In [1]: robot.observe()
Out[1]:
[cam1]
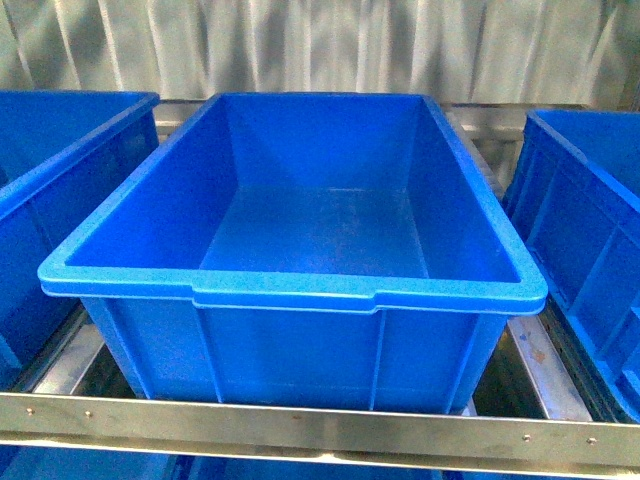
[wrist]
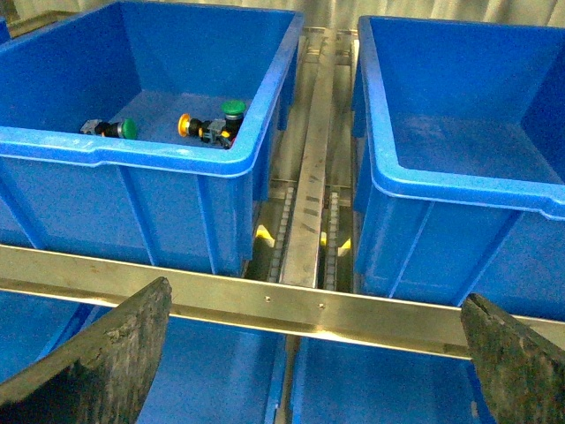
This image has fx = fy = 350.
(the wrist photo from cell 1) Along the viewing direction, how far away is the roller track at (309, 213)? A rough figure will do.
Roughly 43 cm.

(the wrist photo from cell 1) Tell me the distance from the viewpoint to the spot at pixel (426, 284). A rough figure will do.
34 cm from the camera.

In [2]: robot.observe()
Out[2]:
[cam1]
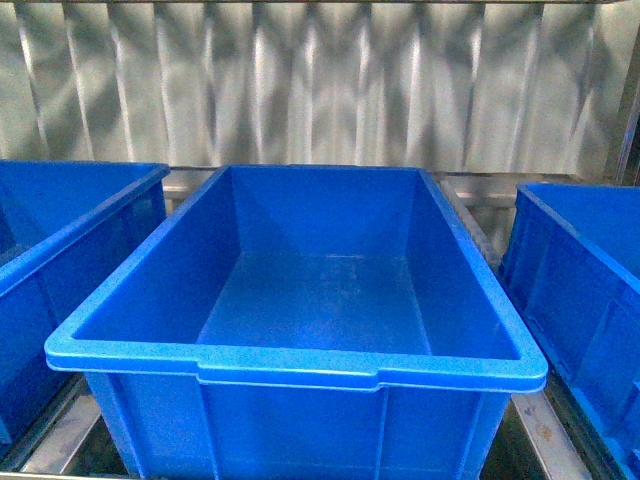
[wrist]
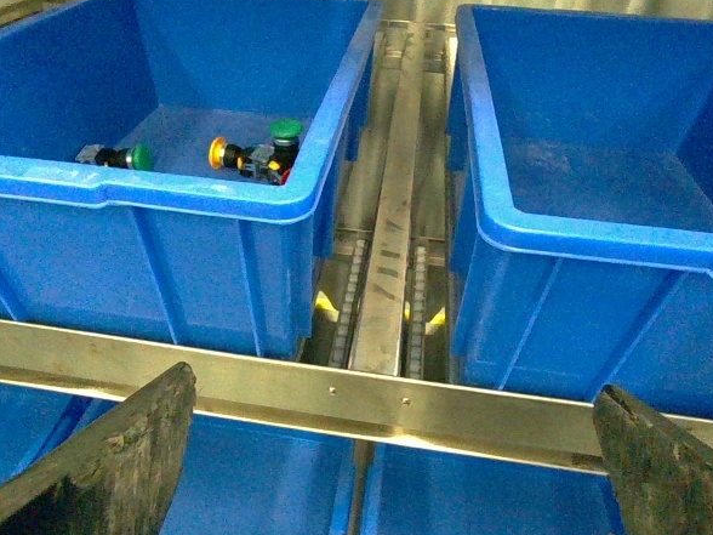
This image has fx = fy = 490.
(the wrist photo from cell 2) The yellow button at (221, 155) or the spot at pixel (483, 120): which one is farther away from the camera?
The yellow button at (221, 155), it's more distant.

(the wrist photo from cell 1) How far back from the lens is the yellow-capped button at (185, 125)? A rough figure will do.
Depth: 59 cm.

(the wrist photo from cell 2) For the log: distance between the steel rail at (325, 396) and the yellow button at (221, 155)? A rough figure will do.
36 cm or so.

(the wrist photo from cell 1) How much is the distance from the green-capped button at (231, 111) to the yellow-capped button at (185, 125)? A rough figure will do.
The distance is about 8 cm.

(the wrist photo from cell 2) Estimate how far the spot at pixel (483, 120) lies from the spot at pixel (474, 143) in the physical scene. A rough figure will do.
Best guess: 4 cm.

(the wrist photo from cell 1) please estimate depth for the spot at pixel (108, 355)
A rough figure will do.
It's 7 cm away.

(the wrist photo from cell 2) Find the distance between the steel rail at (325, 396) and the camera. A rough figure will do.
Roughly 35 cm.

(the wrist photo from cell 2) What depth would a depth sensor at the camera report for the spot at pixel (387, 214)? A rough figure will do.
About 48 cm.

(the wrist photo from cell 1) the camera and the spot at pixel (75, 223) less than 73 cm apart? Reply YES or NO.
YES

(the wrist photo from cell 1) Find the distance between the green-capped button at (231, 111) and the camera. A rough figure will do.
Around 58 cm.

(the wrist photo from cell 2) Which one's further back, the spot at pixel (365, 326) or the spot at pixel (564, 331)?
The spot at pixel (365, 326), it's more distant.

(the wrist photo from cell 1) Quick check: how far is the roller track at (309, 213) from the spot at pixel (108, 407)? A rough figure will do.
I get 36 cm.

